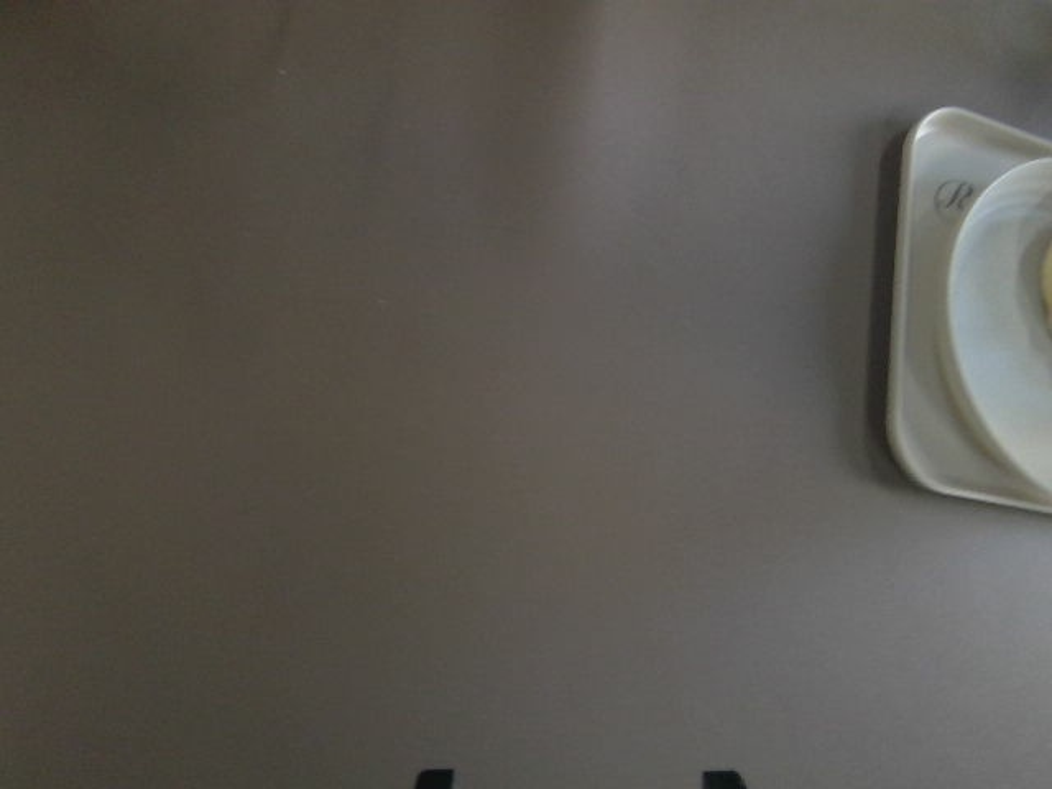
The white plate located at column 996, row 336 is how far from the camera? Looks like 42.6 cm.
